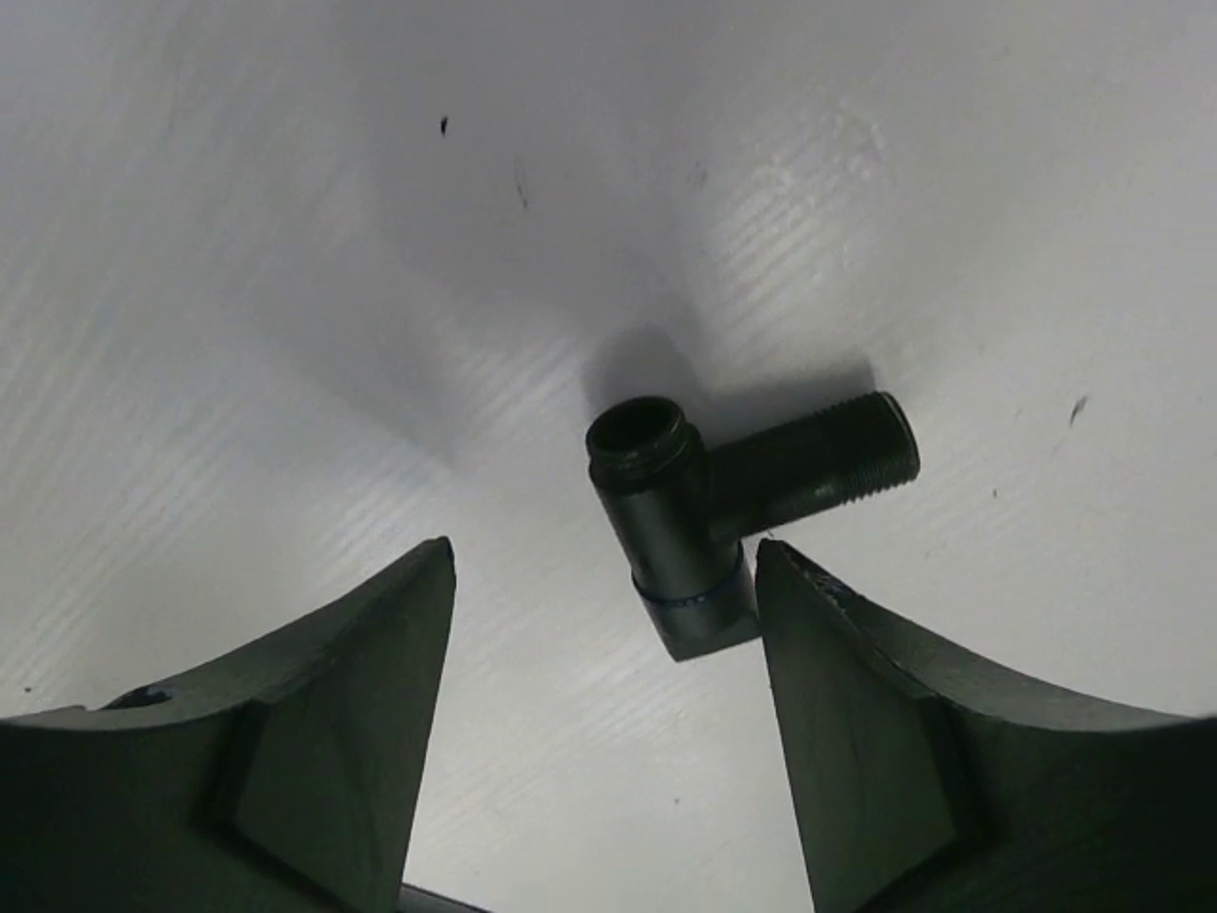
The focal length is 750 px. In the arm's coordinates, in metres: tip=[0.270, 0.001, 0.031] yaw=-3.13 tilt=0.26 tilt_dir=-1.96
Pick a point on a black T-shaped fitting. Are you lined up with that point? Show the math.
Black T-shaped fitting: pixel (681, 503)
Spot straight below the gripper: (602, 533)
Gap right in the image: about 0.014 m
Gap up in the image: about 0.014 m
Image right, in the arm's axes = (cos(yaw), sin(yaw)) = (cos(-3.13), sin(-3.13)) = (-1.000, -0.012)
Image up, in the arm's axes = (-sin(yaw), cos(yaw)) = (0.012, -1.000)
Move = gap right * image right + gap up * image up = 0.014 * (-1.000, -0.012) + 0.014 * (0.012, -1.000) = (-0.014, -0.014) m
New position = tip + move = (0.270, 0.001) + (-0.014, -0.014) = (0.256, -0.013) m
Length of the move = sqrt((-0.014)^2 + (-0.014)^2) = 0.01980 m
Lined up (within 0.02 m)? 0.01980 < 0.02, so yes
